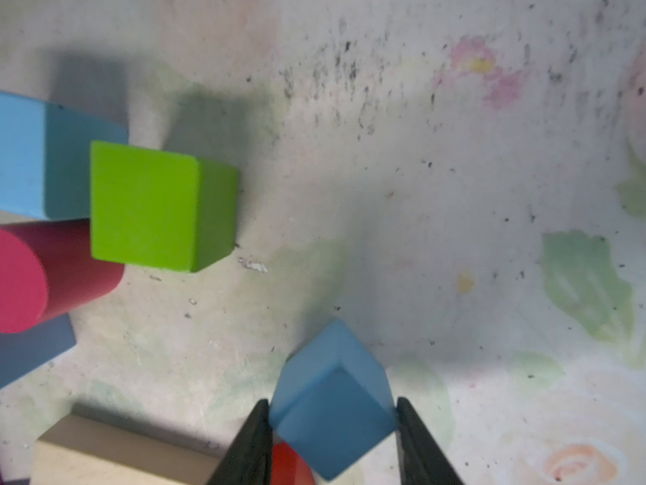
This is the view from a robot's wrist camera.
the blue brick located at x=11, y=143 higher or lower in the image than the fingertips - higher
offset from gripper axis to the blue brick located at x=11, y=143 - left: 0.09 m / up: 0.08 m
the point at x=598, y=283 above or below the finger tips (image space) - above
